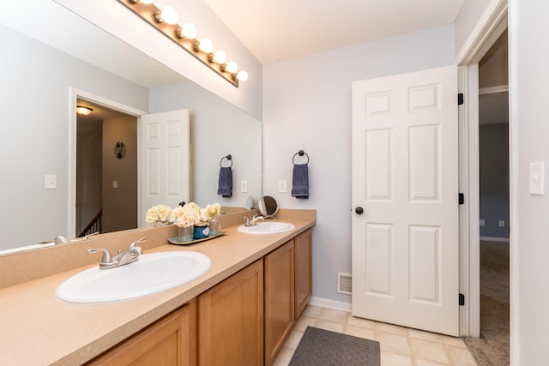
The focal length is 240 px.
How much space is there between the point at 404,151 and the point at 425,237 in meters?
0.67

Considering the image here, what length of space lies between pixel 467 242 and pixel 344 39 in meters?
1.82

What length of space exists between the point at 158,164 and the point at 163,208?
0.26m

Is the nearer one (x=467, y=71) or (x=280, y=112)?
(x=467, y=71)

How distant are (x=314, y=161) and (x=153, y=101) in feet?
4.51

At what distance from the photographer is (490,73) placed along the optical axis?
2373mm

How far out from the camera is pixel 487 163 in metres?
4.64

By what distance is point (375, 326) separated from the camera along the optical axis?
1873mm

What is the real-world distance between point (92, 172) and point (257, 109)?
1.58 meters

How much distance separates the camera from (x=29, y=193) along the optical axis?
2.82 feet

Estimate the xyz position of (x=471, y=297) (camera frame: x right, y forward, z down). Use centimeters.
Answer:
(140, 171, 81)

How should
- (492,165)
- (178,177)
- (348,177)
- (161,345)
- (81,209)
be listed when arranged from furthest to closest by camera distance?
(492,165) > (348,177) > (178,177) > (81,209) > (161,345)

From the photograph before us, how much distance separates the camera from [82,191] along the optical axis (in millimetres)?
1013

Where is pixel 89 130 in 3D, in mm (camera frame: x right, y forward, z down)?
(-796, 1039, -225)

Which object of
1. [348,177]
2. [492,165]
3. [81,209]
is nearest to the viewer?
[81,209]

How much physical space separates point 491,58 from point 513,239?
6.42 feet

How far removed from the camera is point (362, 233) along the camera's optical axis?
1.96m

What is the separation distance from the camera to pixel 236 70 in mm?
1906

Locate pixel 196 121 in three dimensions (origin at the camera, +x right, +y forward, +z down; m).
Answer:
(-0.54, 1.66, -0.42)

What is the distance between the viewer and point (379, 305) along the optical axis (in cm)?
191

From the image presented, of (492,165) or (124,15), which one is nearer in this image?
(124,15)

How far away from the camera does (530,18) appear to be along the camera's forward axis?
3.03ft

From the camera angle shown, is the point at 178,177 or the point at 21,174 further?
the point at 178,177
